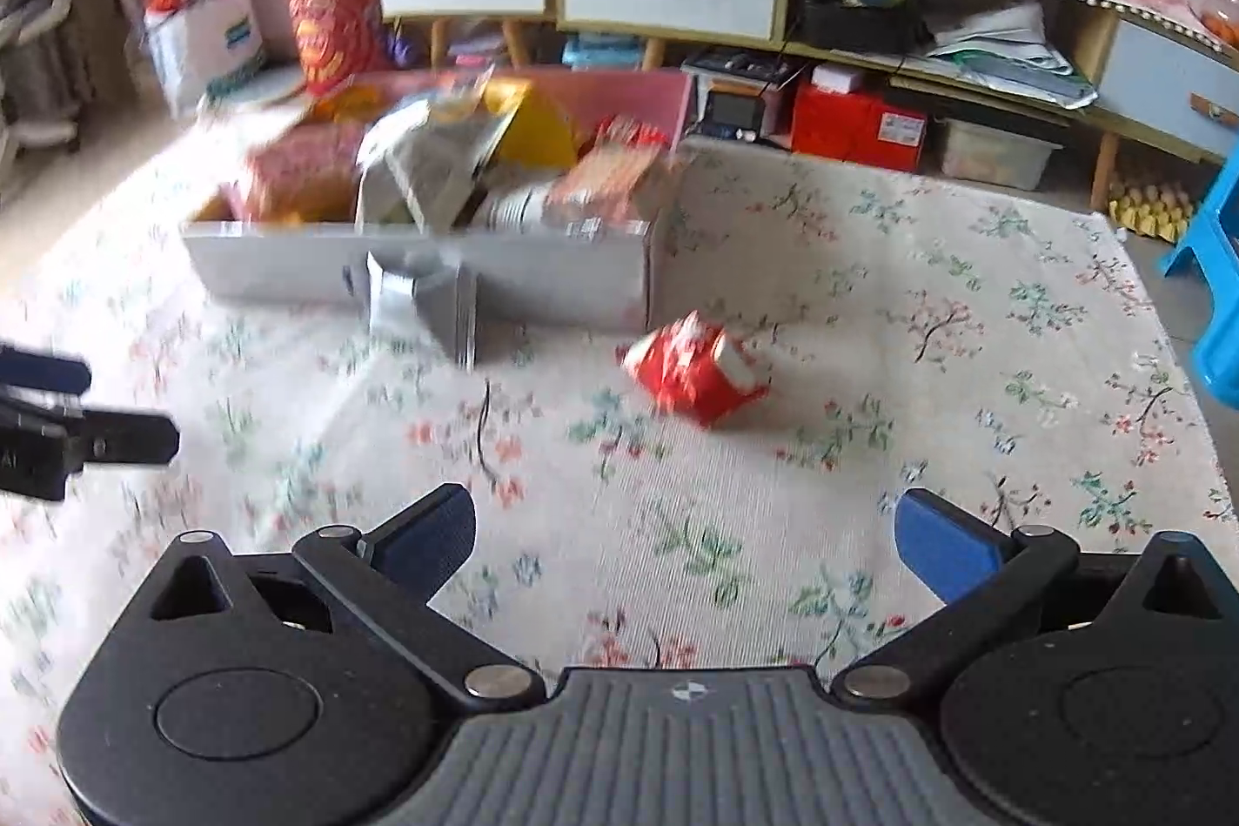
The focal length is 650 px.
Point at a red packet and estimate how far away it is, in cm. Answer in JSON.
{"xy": [696, 372], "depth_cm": 20.7}
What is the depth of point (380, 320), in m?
0.251
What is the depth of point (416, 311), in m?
0.236
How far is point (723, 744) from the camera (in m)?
0.048
